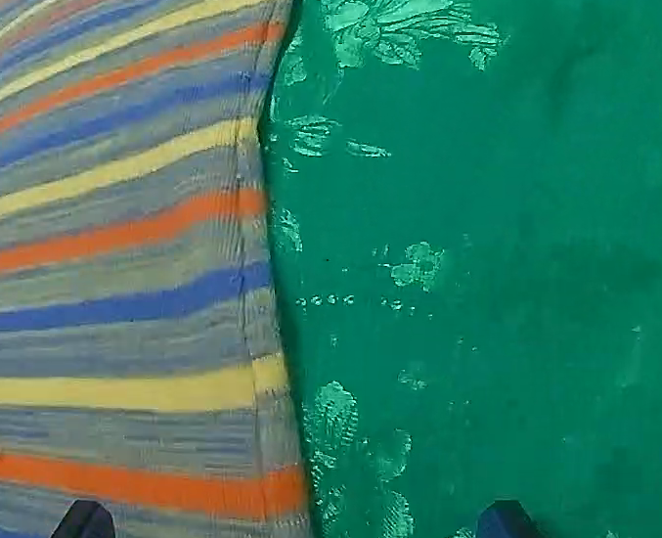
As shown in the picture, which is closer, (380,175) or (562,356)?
(562,356)

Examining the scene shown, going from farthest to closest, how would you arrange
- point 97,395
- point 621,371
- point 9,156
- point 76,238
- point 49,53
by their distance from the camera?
point 49,53 > point 9,156 > point 76,238 > point 97,395 > point 621,371

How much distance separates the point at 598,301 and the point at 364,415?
6.6 cm

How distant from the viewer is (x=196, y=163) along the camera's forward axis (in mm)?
192

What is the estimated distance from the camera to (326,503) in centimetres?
14.1

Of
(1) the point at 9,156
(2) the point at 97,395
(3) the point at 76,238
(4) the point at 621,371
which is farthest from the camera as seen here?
(1) the point at 9,156

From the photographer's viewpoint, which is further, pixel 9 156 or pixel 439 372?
pixel 9 156

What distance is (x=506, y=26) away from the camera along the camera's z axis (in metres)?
0.184

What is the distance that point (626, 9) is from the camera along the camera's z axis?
17.1cm

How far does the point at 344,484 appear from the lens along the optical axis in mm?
141

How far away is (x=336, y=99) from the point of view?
0.636 feet

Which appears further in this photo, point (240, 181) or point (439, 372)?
point (240, 181)

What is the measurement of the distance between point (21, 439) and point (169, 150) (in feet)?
0.362

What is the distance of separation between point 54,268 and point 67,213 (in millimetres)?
23

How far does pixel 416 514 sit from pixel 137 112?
173mm

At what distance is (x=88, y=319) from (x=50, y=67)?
15.3 centimetres

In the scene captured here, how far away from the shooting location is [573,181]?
155mm

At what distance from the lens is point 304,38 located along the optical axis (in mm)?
214

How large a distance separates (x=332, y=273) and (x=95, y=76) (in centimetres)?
15.6

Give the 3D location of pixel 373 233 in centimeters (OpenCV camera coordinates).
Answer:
(1.2, -1.0, 16.7)

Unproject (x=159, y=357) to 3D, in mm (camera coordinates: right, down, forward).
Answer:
(-50, 25, 169)

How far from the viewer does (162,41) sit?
23.6 cm

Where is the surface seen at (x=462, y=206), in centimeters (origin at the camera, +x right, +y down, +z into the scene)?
(3.6, -1.7, 16.2)
